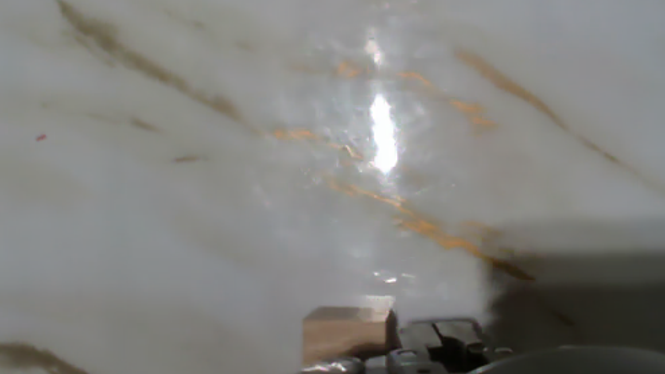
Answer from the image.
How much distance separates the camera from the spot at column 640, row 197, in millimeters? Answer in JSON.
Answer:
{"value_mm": 228}
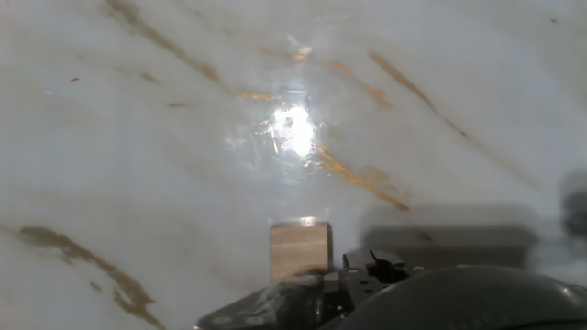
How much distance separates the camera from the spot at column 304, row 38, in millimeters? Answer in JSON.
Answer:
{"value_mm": 247}
